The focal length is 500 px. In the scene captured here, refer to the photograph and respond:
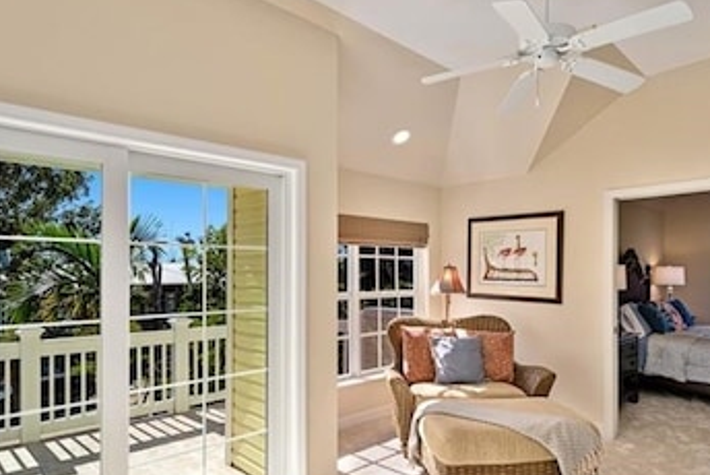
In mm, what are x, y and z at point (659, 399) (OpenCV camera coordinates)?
(3401, 1824, 5310)

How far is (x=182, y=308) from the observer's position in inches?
105

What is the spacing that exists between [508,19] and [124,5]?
1.71m

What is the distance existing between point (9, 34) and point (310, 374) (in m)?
2.15

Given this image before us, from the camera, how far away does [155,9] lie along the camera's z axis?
8.31ft

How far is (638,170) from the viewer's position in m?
4.04

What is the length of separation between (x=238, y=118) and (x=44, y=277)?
47.9 inches

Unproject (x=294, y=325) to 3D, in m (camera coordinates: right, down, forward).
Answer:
(-0.35, 0.54, 2.97)

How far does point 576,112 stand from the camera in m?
4.24

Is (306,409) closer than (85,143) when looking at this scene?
No

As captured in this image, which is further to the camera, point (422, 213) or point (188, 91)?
point (422, 213)

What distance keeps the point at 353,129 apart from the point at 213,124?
166cm

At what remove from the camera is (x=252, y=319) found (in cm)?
295

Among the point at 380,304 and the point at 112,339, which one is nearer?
the point at 112,339

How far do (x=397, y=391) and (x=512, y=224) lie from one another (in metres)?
2.20

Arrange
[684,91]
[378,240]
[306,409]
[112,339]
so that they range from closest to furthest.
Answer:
[112,339]
[306,409]
[684,91]
[378,240]

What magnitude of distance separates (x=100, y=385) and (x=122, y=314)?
1.08 feet

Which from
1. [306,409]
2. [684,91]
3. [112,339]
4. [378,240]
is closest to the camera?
[112,339]

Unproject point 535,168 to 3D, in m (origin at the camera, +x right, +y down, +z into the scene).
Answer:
(1.71, -0.62, 4.74)

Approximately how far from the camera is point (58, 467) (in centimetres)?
223

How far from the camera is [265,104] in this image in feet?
9.56

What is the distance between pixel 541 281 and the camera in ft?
15.2

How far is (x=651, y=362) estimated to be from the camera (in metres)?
5.41
